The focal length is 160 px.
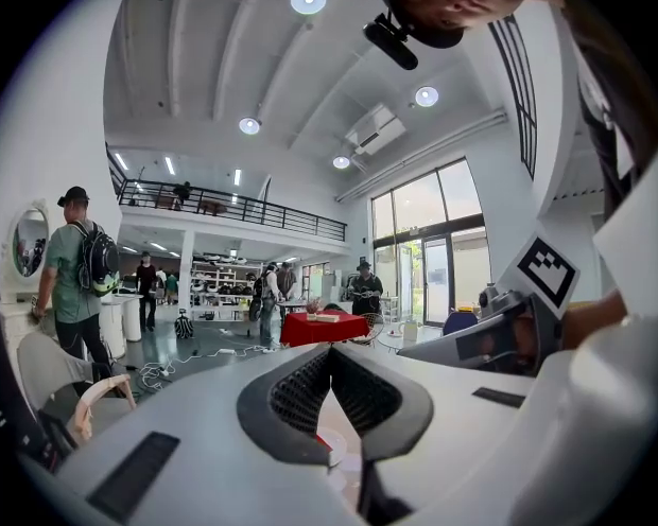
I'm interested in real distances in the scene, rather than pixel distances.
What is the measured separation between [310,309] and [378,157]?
5.577 metres

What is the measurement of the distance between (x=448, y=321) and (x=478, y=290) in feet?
7.952

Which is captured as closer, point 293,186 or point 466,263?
point 466,263

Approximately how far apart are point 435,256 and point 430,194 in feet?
5.853

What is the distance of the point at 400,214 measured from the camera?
4755 mm

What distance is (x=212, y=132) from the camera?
362.9cm

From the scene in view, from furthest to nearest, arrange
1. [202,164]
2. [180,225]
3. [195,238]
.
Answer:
[202,164]
[195,238]
[180,225]

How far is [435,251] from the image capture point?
3.861 metres

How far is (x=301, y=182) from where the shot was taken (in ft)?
18.165

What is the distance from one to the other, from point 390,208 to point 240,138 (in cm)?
557.2

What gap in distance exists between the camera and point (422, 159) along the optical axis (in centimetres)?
381.4

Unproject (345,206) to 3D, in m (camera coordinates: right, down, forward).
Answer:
(0.682, -2.357, 6.450)

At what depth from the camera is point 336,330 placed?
151.6 centimetres

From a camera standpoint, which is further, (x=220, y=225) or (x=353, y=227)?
(x=353, y=227)

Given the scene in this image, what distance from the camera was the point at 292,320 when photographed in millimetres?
1710

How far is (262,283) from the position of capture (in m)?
2.827

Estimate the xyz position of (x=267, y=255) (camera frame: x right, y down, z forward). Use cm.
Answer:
(-242.0, -31.7, 616.0)

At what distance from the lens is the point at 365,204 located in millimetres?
5577

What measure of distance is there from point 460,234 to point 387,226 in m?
2.249

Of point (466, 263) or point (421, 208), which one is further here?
point (421, 208)

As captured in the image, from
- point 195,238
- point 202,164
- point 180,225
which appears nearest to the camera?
point 180,225

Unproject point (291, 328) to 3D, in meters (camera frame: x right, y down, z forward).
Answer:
(-0.419, 0.729, 1.698)

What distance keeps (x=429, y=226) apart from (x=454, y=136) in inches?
99.06
